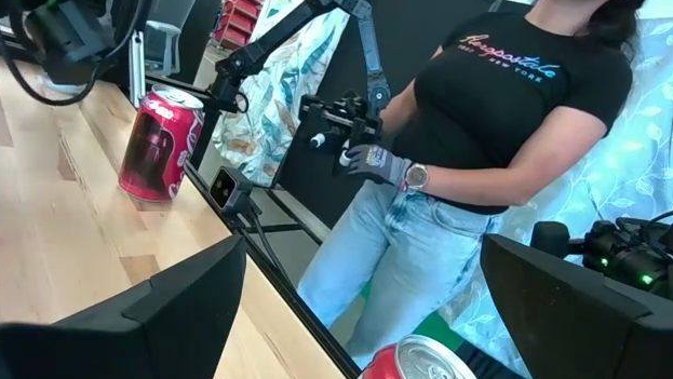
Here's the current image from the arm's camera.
Of the pair point (192, 26) and the person at pixel (473, 157), the one farther out is point (192, 26).
Of the pair point (26, 280) and point (158, 321), the one farther out is point (26, 280).
The distance from the camera to point (298, 198) comes out to 2497 millimetres.
For point (182, 59) versus point (128, 120), closer to the camera is point (128, 120).
In camera coordinates, point (140, 167) has a depth of 383 millimetres.
